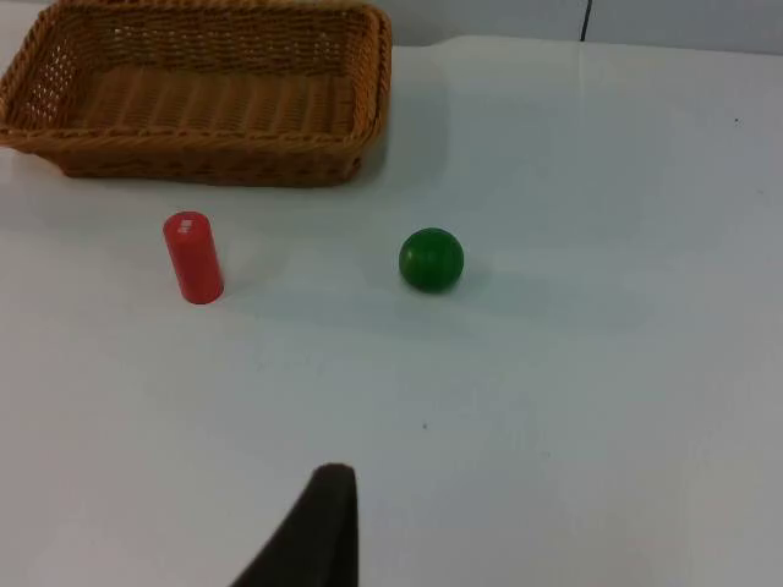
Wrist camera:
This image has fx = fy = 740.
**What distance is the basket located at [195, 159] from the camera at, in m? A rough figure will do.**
about 0.56 m

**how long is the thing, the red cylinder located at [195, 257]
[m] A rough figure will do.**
about 0.07 m

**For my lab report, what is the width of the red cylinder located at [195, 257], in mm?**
about 28 mm

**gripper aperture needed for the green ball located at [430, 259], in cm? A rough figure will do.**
about 4 cm

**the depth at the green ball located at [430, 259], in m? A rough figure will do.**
about 0.49 m

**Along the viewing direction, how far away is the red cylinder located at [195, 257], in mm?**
about 477 mm

